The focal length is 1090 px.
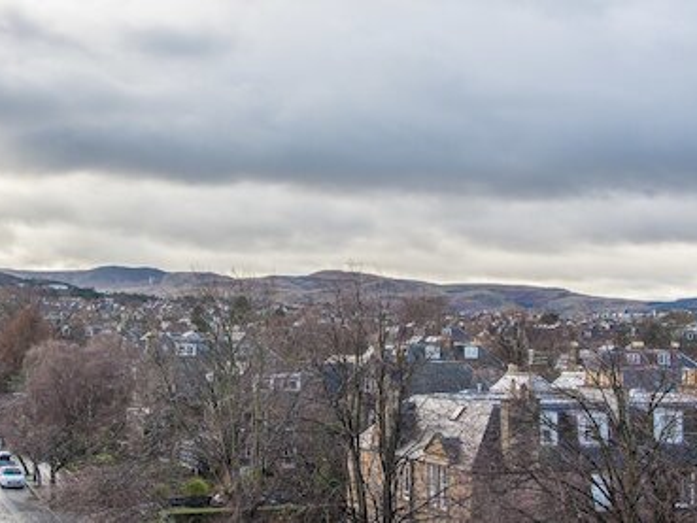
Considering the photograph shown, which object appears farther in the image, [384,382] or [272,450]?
[272,450]

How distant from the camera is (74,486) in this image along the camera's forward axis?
160 feet

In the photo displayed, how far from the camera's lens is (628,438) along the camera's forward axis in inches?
1037

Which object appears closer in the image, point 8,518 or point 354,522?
point 354,522

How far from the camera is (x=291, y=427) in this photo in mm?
45634

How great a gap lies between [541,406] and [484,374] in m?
38.8

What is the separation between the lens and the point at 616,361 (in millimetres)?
29434

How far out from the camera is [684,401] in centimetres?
3786

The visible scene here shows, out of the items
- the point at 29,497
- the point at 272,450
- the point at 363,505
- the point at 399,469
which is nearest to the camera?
the point at 363,505

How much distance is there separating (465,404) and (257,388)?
9.75 meters

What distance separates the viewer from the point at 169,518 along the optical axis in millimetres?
44752

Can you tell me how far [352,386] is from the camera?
110 ft

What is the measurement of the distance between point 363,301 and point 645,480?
11.1m

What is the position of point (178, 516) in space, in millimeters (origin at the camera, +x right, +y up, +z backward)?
(-7173, -10762, -45729)

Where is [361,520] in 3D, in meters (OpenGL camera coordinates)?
(0.39, -7.77, -32.72)

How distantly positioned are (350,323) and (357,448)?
13.6ft

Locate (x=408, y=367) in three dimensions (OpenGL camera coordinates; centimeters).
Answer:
(193, -339, -3499)

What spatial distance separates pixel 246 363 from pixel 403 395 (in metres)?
16.9

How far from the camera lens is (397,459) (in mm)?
33534

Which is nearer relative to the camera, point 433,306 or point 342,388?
point 342,388

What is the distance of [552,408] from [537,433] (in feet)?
8.57

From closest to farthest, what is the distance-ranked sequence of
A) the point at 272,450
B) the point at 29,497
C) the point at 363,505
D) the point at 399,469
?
the point at 363,505
the point at 399,469
the point at 272,450
the point at 29,497

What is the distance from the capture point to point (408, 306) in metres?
43.5
